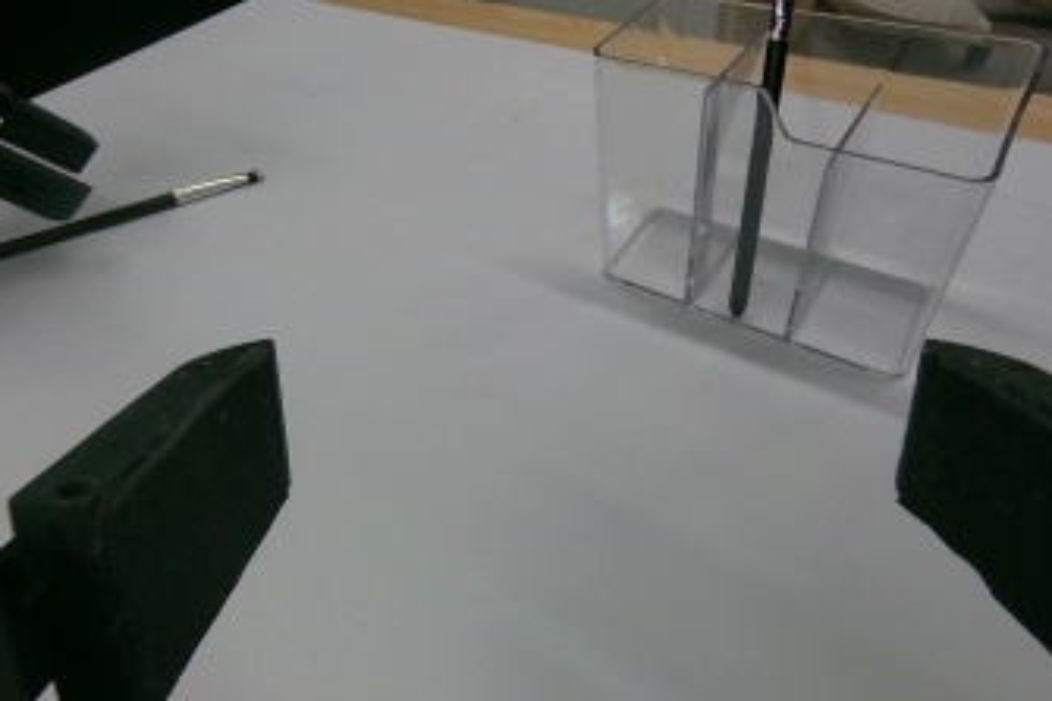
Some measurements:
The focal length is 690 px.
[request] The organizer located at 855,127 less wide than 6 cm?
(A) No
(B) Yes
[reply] A
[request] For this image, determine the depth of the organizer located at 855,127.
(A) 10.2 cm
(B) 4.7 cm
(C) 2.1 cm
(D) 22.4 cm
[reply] D
